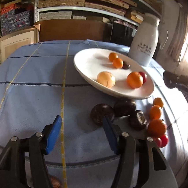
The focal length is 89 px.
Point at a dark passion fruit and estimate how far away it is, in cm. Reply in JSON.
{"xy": [101, 114], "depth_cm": 14.2}
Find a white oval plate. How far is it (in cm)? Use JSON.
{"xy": [90, 62], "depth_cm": 27.5}
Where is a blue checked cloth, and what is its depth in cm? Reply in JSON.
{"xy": [32, 94], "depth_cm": 17.7}
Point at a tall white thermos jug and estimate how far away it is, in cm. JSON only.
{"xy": [145, 43], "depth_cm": 28.9}
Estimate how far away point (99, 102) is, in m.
0.183
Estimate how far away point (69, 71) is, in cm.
24.3
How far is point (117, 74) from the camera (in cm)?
25.2
